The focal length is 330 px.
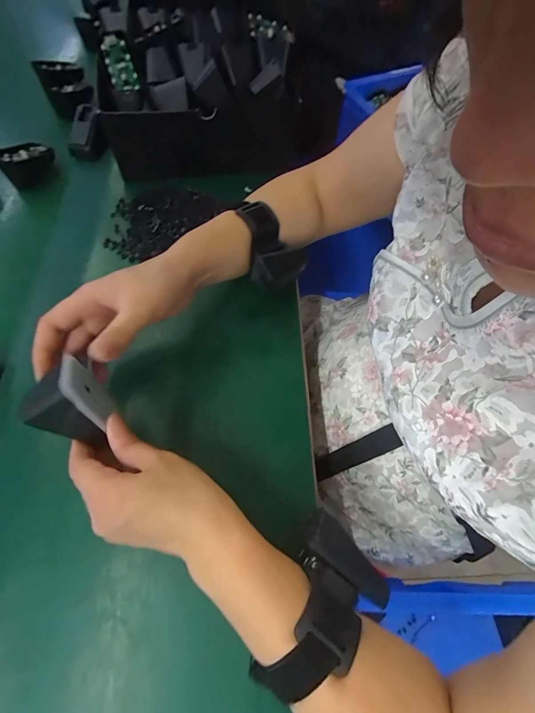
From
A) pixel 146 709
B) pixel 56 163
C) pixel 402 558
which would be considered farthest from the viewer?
pixel 56 163

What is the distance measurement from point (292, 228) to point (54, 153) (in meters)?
0.336

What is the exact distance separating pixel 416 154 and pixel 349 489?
0.327m

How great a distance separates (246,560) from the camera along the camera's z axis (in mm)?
199

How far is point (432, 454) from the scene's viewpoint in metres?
0.209

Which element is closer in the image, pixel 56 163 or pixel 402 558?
pixel 402 558

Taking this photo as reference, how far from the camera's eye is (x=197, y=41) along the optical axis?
0.388m

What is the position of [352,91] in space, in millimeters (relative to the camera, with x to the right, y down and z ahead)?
(162, -508, 632)

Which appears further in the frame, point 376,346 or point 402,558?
point 402,558

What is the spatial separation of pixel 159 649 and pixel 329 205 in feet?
1.358

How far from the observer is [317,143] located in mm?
751

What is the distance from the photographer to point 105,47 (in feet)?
1.296

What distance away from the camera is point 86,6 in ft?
1.791

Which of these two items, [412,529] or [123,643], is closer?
[123,643]

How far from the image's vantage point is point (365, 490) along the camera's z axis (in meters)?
0.360

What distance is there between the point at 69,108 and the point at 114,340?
46.5 cm

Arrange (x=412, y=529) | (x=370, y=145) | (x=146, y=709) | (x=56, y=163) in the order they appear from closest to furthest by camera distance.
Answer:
1. (x=146, y=709)
2. (x=370, y=145)
3. (x=412, y=529)
4. (x=56, y=163)

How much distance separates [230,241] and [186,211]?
5.65 inches

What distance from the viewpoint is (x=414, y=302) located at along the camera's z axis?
0.251 meters

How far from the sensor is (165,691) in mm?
235

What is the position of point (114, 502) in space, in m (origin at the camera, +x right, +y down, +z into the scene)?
(-0.093, 0.089, 0.200)

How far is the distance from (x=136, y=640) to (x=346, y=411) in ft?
0.858

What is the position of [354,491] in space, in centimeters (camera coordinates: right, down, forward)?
(9.8, 15.1, 37.0)
